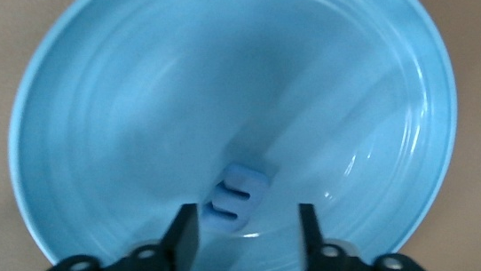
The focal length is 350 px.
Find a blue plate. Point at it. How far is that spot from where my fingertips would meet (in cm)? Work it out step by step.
Where the fingertips would meet: at (247, 222), depth ≈ 16.4 cm
Blue plate: at (267, 51), depth ≈ 15.8 cm
Forward = object depth - fingertip depth = 15.8 - 16.4 = -0.6 cm
Right of the fingertips ≈ 1.0 cm
Down from the fingertips ≈ -8.1 cm
Straight-line distance = sqrt(forward^2 + right^2 + down^2) = sqrt((-0.6)^2 + 1.0^2 + (-8.1)^2) = 8.2 cm
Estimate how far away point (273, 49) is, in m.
0.158
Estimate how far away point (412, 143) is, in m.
0.181
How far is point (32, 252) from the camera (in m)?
0.171
